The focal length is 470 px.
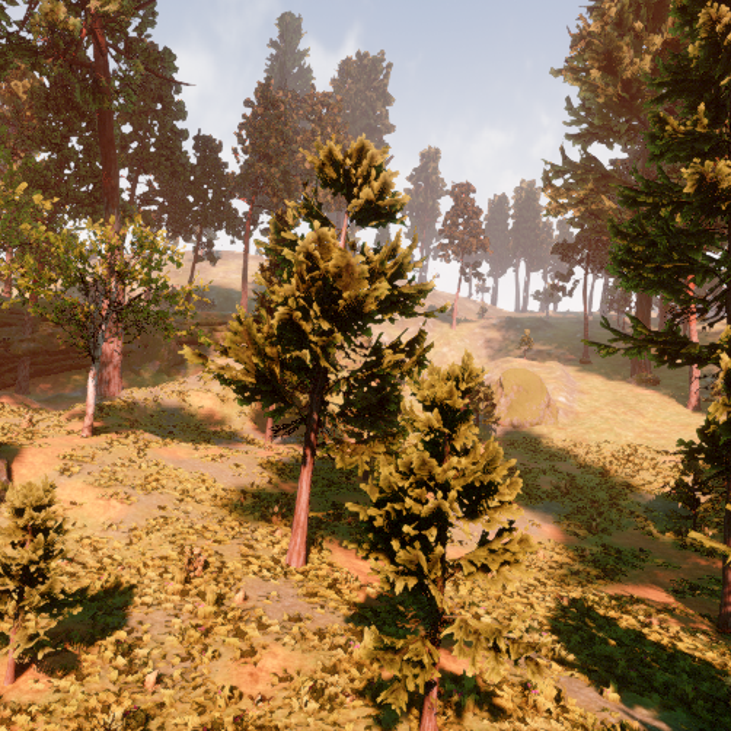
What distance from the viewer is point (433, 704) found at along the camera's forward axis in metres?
8.02

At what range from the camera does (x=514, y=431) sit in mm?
39057

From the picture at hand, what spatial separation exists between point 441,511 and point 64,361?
4391cm

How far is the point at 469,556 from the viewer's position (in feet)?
26.8

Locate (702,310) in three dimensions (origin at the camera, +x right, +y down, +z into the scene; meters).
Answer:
(11.16, -1.86, 15.69)

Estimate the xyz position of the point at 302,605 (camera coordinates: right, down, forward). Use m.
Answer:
(-1.65, 6.10, 12.22)

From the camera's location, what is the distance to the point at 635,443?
34.6 metres

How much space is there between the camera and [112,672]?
910 centimetres

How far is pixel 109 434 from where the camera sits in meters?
22.1

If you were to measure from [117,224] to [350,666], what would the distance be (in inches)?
1305

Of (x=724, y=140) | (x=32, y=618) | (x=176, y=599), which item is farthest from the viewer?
(x=724, y=140)

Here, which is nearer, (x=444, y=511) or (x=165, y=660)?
(x=444, y=511)

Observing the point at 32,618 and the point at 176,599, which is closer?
the point at 32,618

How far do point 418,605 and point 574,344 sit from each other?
61270 millimetres

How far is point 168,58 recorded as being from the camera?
125 ft

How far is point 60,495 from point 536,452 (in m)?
29.9

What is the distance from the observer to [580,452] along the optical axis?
34.0m

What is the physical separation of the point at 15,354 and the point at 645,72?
62190 millimetres

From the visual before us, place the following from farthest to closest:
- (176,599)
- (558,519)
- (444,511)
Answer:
(558,519), (176,599), (444,511)

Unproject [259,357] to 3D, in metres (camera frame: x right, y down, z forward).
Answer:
(-2.93, -0.25, 12.76)

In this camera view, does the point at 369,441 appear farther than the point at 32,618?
Yes

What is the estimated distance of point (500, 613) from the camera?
1379cm

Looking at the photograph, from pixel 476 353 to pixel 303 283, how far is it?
60.8m
